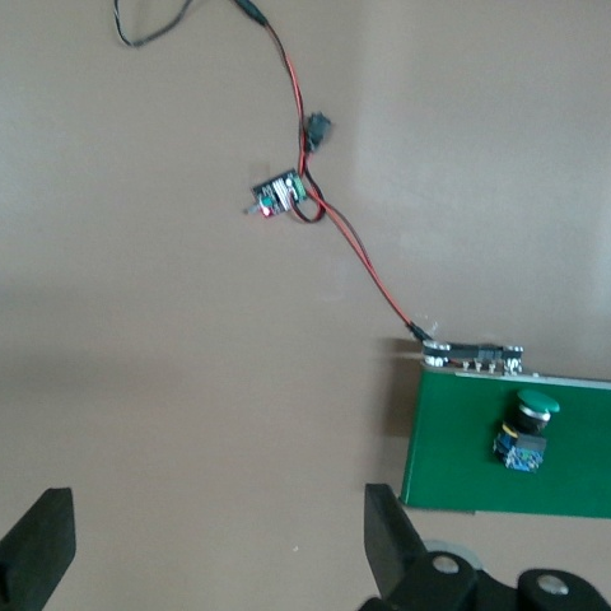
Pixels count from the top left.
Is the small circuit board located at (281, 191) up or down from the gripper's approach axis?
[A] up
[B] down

A

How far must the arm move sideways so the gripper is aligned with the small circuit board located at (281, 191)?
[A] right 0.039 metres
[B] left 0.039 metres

A

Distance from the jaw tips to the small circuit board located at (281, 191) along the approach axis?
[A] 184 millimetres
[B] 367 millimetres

B

